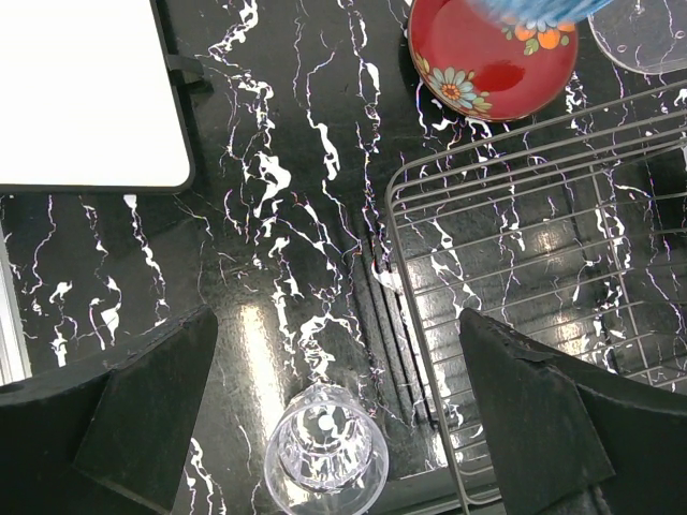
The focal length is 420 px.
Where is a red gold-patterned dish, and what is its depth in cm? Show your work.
Location: (490, 59)
Endpoints: (409, 45), (567, 82)
Apparent size = √((567 - 409)² + (82 - 45)²) = 162 px
True size ≈ 14.8 cm
Distance = focal length × true size / apparent size = 420 × 14.8 / 162 = 38.4 cm
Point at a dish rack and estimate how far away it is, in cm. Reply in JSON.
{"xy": [505, 215], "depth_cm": 38.7}
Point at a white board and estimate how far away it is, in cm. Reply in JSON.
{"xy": [86, 97], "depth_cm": 28.4}
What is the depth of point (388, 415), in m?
0.371
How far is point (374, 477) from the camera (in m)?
0.295
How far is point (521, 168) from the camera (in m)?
0.390
